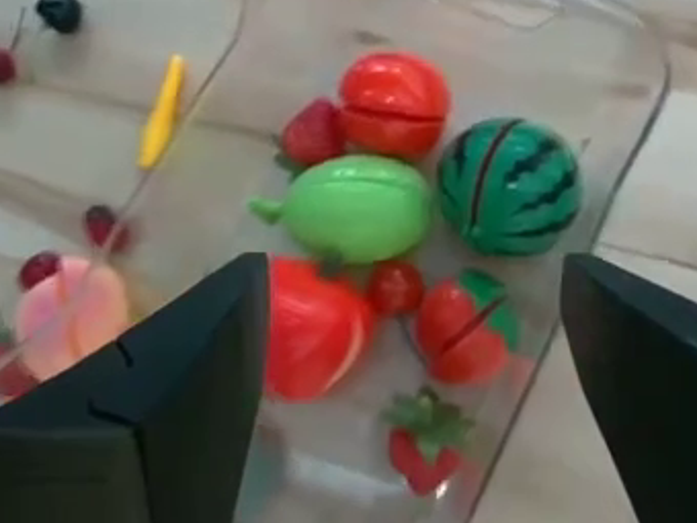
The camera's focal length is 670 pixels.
Query: Which direction, right or left as seen by the camera, moves the small red cherry at x=37, y=269 horizontally farther from the watermelon?
Result: left
Query: Sorting the tomato at x=320, y=316 and the green fruit at x=353, y=212 by pixel row counted from the top, smallest first, which ends up first in the list: the tomato at x=320, y=316 or the green fruit at x=353, y=212?
Result: the green fruit
Query: From the camera's view, which way should the tomato at x=320, y=316 not be slid if it is meant to get closer to the small red cherry at x=37, y=269 sideways: left or right?
Result: right
Query: To close the gap between the green fruit at x=353, y=212 and the watermelon by moving only the green fruit at x=353, y=212, which way should the arm slide it in the image, left or right?
Result: right
